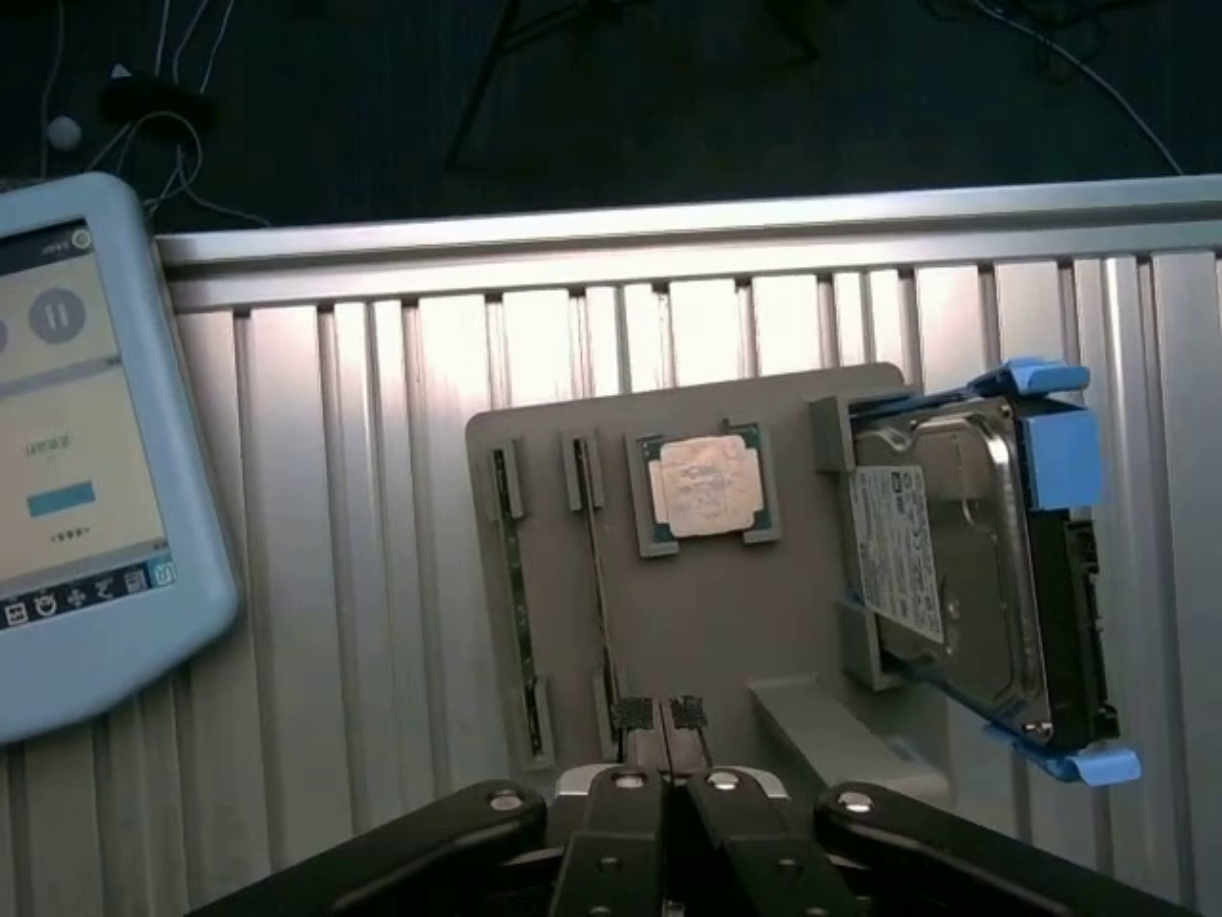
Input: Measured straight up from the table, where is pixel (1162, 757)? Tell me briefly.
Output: Relative to the table, the height of pixel (1162, 757) is 0 millimeters.
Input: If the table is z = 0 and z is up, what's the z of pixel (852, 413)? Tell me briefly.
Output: Pixel (852, 413) is 38 millimeters above the table.
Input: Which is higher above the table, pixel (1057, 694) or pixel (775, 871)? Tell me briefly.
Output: Of pixel (1057, 694) and pixel (775, 871), pixel (775, 871) is higher.
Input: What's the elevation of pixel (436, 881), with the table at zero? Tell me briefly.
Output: Measured up from the table, pixel (436, 881) is at 269 millimeters.
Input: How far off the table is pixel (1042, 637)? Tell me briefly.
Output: Measured up from the table, pixel (1042, 637) is at 154 millimeters.
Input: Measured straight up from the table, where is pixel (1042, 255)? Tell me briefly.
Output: Pixel (1042, 255) is 0 millimeters above the table.
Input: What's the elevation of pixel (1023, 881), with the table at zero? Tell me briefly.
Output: Measured up from the table, pixel (1023, 881) is at 277 millimeters.
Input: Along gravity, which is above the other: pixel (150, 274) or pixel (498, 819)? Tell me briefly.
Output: Of pixel (150, 274) and pixel (498, 819), pixel (498, 819) is higher.
